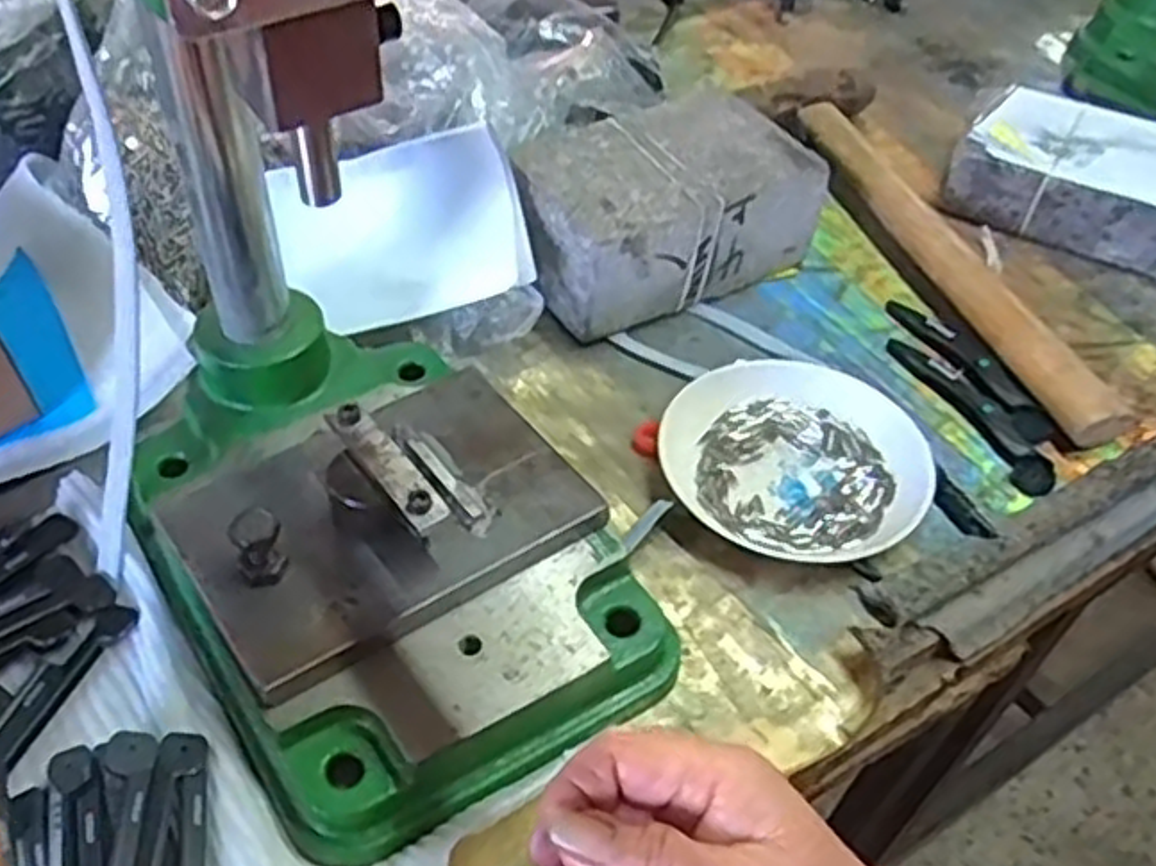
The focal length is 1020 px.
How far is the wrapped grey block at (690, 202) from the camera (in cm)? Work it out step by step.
Endpoints: (532, 251), (828, 166)
True size: about 16.7 cm
Size in the image = sqrt((828 - 532)^2 + (251 - 166)^2) = 308 px
Depth = focal length * true size / size in the image = 1020 * 16.7 / 308 = 55.3 cm
